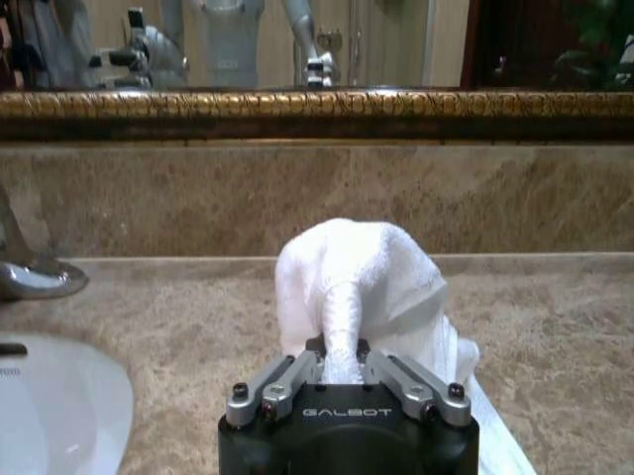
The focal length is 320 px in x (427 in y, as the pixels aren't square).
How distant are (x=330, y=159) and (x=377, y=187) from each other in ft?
0.235

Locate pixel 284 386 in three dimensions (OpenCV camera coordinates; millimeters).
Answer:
(-14, 44, 130)

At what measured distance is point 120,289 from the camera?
40.6 cm

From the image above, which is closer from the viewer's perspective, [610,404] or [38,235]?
[610,404]

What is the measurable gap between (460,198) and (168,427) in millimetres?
403

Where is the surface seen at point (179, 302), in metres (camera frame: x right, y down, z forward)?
(-0.169, 0.054, 0.385)

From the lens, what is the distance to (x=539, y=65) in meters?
1.179

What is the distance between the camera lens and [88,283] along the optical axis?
41.6cm

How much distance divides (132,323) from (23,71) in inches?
55.96

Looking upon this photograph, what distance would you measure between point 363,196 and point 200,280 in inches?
9.22

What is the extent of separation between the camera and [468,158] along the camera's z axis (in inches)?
17.07

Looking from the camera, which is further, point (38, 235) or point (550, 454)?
point (38, 235)

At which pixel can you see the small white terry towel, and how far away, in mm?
(362, 283), 198 mm

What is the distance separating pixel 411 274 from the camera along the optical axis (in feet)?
0.716

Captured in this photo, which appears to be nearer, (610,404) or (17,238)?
(610,404)

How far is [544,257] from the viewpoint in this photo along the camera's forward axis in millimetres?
465

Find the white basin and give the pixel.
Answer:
(54, 405)

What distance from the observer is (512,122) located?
0.414m

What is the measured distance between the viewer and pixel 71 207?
44.4 centimetres
